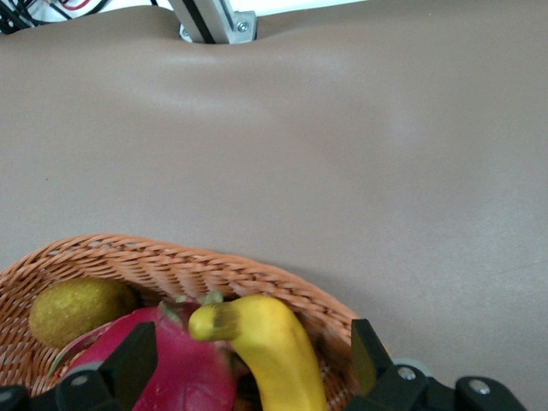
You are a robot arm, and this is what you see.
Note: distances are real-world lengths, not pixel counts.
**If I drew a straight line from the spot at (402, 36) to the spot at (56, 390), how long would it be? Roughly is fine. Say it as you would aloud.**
three hundred forty-eight millimetres

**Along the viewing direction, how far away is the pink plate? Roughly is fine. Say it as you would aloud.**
pink plate not found

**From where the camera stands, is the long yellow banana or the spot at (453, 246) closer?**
the long yellow banana

